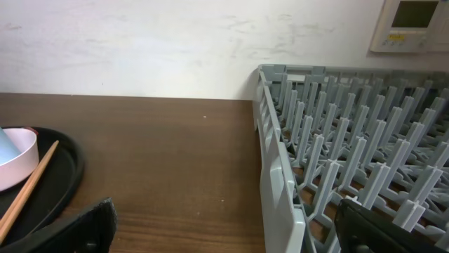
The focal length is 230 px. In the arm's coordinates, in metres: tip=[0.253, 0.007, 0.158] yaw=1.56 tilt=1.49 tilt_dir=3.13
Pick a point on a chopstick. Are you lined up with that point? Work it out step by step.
Chopstick: pixel (16, 206)
Where the gripper would land if lowered straight down: below the picture
Error right in the picture ≈ -0.255 m
Error up in the picture ≈ 0.129 m
Picture right, in the arm's axes = (cos(yaw), sin(yaw)) = (cos(1.56), sin(1.56)) = (0.011, 1.000)
Picture up, in the arm's axes = (-sin(yaw), cos(yaw)) = (-1.000, 0.011)
Move = error right · picture right + error up · picture up = -0.255 · (0.011, 1.000) + 0.129 · (-1.000, 0.011) = (-0.132, -0.254) m
Target = tip + move = (0.253, 0.007) + (-0.132, -0.254) = (0.121, -0.247) m
Distance to move = √((-0.132)² + (-0.254)²) = 0.286 m
Lined up (within 0.02 m)? 0.286 ≥ 0.02, so no
